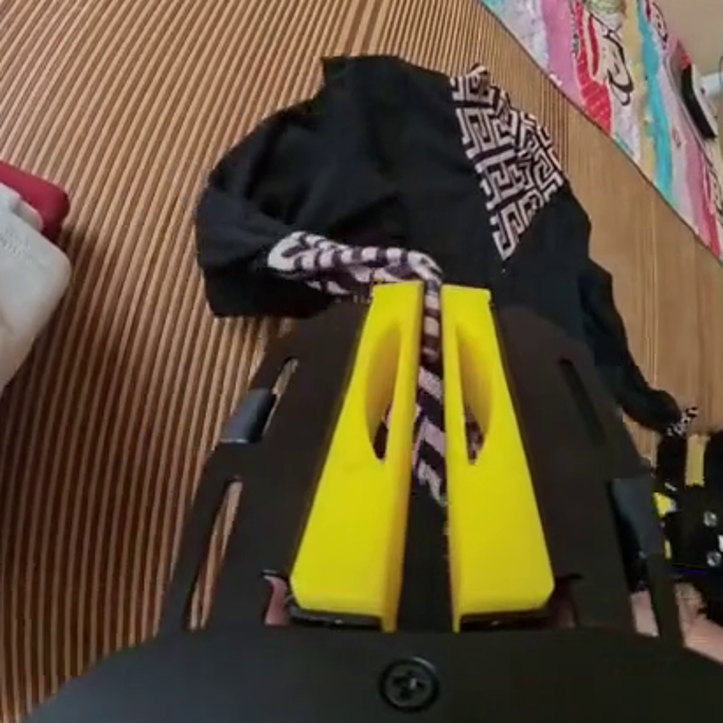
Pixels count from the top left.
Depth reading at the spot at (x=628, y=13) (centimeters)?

85.0

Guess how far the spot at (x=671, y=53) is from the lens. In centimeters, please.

102.2

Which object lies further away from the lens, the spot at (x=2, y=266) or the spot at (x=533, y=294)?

spot at (x=533, y=294)

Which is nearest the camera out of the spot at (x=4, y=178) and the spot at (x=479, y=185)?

spot at (x=4, y=178)

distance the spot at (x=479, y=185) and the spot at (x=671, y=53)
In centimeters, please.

114.8

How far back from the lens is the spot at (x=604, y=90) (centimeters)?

71.5

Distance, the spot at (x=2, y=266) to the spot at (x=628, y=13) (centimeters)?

126.8

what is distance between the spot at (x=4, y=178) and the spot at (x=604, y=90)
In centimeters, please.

88.0

